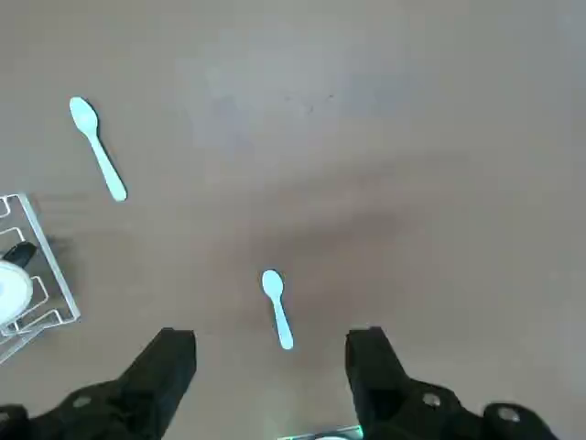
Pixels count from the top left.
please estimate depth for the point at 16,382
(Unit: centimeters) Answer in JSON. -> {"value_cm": 64.7}
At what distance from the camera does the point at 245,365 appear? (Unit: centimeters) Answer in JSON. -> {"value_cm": 64.3}
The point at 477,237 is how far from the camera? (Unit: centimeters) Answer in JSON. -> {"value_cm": 58.0}
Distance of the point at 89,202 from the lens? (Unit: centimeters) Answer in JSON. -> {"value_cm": 55.6}
